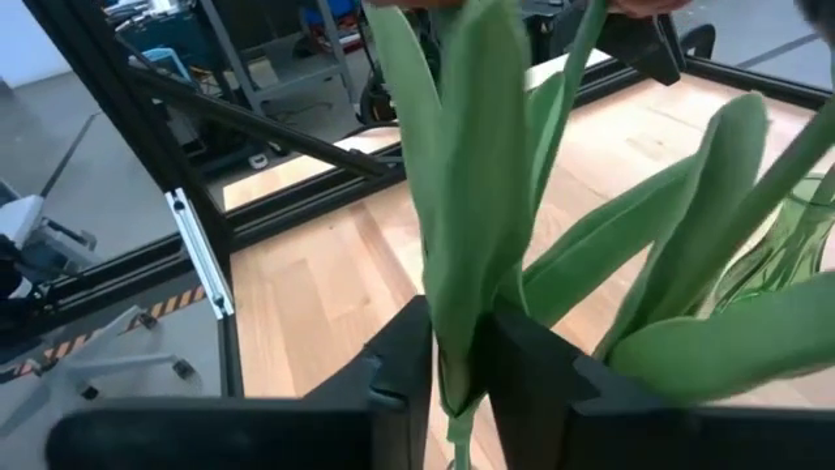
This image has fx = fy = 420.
Suppose I mirror this picture across its vertical axis. Would the leaf at (699, 359) then appear on the left or right? Left.
Would the green vase at (780, 263) have to move leftward in the picture to reach its centre? Yes.
Would rotating the camera to the right push the green vase at (780, 263) further from the centre of view? No.
Is it correct to say that the green vase at (780, 263) sits farther from the camera than the leaf at (699, 359)? Yes.
